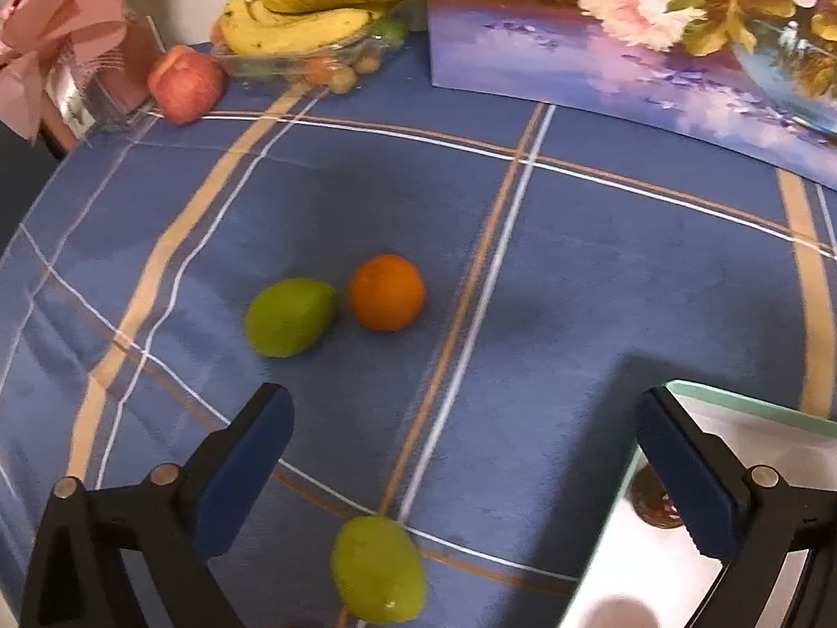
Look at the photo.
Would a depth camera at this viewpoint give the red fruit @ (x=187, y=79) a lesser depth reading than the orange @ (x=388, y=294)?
no
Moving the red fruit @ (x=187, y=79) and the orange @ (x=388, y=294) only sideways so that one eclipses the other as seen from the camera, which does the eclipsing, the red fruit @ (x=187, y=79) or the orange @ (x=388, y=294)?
the orange
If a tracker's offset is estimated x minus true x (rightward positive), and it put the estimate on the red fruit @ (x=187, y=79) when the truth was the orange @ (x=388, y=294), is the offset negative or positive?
negative
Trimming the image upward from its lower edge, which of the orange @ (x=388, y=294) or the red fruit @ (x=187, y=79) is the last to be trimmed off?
the red fruit
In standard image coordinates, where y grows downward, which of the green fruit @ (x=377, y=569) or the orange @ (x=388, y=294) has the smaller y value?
the orange
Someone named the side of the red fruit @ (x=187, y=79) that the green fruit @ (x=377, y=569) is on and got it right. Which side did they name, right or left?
right
